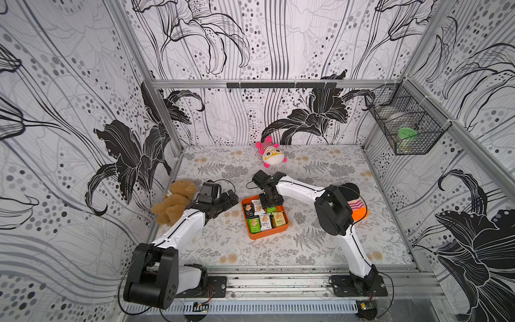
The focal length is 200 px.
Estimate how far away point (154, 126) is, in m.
1.00
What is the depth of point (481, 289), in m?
0.61
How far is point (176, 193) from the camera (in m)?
0.93
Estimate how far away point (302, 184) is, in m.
0.66
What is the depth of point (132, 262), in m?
0.42
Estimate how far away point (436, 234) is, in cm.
76.8
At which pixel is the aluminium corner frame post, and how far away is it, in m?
(158, 102), 0.995 m
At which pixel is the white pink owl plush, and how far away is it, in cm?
(271, 154), 109.8 cm
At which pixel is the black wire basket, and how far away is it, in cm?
(411, 124), 82.6 cm
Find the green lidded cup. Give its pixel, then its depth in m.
(406, 135), 0.803 m
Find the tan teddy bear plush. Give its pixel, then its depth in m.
(181, 191), 0.930 m
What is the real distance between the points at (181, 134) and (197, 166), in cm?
23.4
